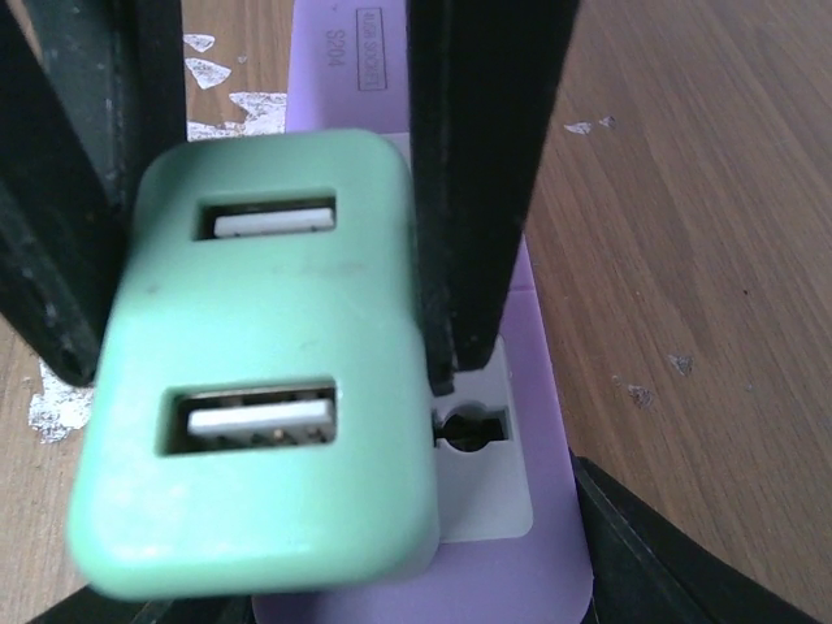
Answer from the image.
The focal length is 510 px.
**Question:** Could the gripper sweep through the whole left half of the photo and hit the mint-green USB plug?
**Answer:** Yes

**Question:** As a diptych made by cutting this image in two, which panel shows the mint-green USB plug, right or left?
**Answer:** Left

**Question:** If the photo is cropped starting at the upper edge, would the mint-green USB plug be removed before the purple power strip?
**Answer:** No

